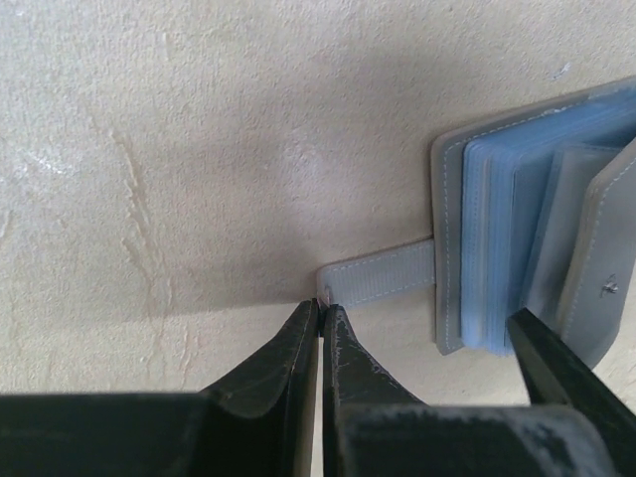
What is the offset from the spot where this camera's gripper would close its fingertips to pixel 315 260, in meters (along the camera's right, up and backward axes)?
(-0.002, 0.018, 0.000)

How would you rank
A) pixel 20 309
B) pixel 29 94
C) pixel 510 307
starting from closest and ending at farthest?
pixel 29 94, pixel 20 309, pixel 510 307

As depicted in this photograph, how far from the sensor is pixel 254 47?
0.354 feet

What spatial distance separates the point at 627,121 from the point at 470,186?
0.059 m

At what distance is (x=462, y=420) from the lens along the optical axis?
1.23 inches

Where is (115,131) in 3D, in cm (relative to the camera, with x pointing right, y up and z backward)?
(-5.1, 2.7, -11.2)

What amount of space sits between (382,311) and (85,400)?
0.144 meters

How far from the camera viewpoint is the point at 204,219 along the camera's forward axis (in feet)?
0.428

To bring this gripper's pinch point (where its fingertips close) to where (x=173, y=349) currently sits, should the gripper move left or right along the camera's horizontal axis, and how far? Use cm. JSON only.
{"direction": "left", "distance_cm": 5.3}

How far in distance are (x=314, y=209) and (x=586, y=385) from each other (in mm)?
92

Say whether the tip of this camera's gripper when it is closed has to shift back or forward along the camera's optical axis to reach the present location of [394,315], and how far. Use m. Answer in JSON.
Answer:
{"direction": "forward", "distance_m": 0.025}

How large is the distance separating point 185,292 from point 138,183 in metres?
0.040

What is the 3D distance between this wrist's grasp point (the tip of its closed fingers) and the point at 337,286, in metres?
0.012

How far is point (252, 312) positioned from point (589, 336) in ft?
0.404

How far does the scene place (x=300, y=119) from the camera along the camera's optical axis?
0.121 metres

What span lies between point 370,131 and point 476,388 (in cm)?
15.9

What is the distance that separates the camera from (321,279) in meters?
0.153

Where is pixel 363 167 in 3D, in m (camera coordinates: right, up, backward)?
(0.014, 0.022, -0.133)

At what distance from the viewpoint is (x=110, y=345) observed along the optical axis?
14.8cm

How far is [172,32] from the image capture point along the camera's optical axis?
103 millimetres

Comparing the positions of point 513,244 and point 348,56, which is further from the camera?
point 513,244

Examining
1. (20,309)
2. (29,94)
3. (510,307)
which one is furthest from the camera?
(510,307)

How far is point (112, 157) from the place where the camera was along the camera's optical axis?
4.53 inches

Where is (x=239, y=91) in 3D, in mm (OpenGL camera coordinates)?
(-20, 38, -113)

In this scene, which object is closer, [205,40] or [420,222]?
[205,40]

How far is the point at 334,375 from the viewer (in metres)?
0.084

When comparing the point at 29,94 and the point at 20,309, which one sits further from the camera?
the point at 20,309
